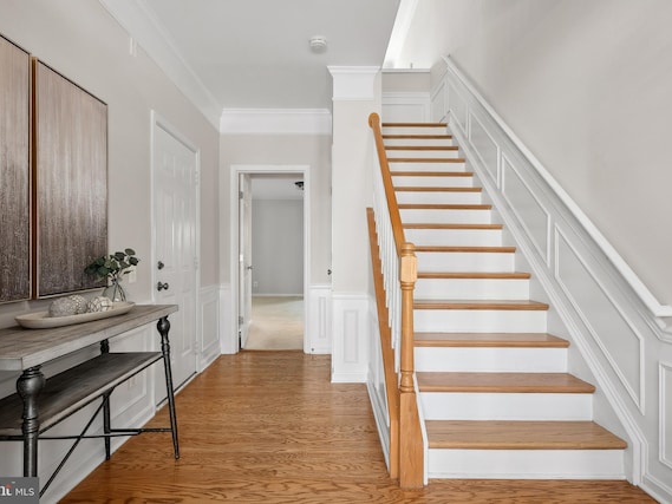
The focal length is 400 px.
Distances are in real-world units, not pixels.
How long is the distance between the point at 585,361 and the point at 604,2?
1.83 metres

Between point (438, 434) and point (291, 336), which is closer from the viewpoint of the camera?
point (438, 434)

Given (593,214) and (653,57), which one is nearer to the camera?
(653,57)

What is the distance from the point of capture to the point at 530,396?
2.02 meters

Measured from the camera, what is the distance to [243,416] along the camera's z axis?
107 inches

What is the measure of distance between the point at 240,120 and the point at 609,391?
13.4 ft

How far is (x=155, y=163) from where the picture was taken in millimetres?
2861

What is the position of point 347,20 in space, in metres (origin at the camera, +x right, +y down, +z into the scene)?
(0.08, -1.56, 2.70)

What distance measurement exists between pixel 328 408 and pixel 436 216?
5.54 ft

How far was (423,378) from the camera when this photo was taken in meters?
2.14

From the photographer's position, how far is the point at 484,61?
3.57 m

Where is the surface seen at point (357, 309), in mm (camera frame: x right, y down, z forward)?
(185, 501, 3483)

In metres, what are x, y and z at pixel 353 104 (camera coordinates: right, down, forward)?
(0.16, -1.29, 3.52)

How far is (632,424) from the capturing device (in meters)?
1.81

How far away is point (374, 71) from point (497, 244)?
1.80m

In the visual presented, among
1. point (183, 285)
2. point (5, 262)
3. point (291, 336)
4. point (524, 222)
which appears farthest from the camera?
point (291, 336)

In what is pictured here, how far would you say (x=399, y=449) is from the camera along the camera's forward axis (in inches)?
73.3

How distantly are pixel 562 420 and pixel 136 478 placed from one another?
84.2 inches

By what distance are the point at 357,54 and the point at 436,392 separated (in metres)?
2.59

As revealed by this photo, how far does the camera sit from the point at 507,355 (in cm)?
224

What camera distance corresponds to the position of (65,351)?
4.30 feet

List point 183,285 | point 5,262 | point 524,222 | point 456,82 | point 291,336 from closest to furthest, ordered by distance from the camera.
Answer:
point 5,262 → point 524,222 → point 183,285 → point 456,82 → point 291,336

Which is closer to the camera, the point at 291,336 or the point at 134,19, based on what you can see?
the point at 134,19
